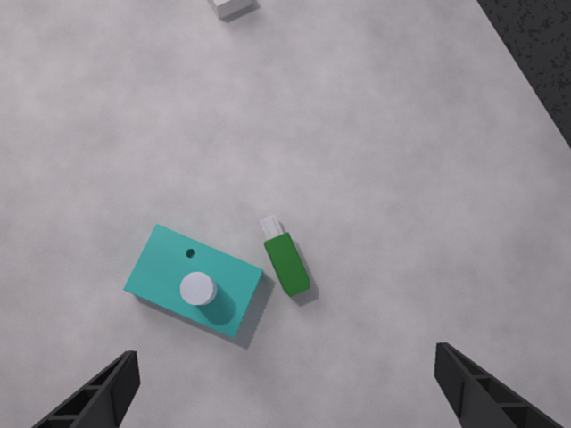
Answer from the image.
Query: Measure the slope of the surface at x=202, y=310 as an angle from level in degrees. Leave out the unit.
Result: 0
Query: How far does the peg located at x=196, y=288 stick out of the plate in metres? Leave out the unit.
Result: 0.024
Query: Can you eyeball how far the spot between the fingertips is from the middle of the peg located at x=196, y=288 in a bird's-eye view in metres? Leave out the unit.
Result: 0.057
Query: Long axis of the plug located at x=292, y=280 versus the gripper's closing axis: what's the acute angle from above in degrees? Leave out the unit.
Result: 68
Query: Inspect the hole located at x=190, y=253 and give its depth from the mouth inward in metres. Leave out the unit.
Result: 0.006
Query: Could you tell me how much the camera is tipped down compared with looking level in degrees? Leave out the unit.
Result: 77
